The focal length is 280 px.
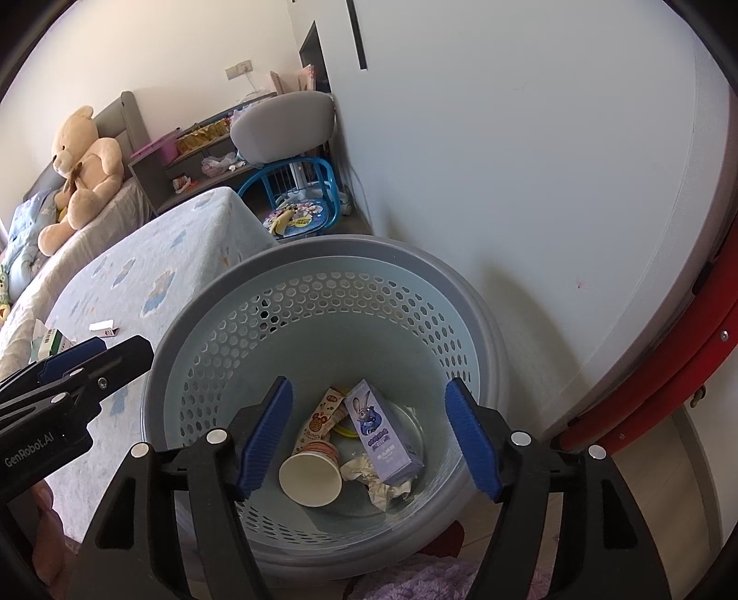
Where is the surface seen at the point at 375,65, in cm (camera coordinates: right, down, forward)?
(1.0, -39.8, 33.5)

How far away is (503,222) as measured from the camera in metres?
0.22

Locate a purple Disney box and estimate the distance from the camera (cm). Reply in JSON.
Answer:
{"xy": [380, 431], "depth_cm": 31.0}

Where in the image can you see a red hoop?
(664, 378)

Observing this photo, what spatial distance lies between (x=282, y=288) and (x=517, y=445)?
25.4 cm

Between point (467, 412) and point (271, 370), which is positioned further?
point (271, 370)

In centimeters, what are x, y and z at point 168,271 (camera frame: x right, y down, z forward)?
(-29.1, -5.4, 33.3)

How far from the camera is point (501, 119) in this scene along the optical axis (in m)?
0.17

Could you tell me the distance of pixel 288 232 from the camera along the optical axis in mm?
854

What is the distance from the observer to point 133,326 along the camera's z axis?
27.0cm

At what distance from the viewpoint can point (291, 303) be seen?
11.49 inches

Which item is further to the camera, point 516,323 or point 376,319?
point 376,319

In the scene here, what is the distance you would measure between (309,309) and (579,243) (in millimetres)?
260

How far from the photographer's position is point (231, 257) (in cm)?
41.4

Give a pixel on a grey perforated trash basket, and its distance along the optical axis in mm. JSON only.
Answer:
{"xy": [479, 319], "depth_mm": 170}

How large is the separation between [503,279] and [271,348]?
257 mm

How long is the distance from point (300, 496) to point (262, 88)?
200.8 cm

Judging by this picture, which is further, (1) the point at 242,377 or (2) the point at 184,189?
(2) the point at 184,189

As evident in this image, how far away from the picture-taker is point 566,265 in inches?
6.39

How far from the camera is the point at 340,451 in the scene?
365 millimetres

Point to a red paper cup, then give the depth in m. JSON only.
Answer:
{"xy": [311, 476], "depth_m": 0.276}
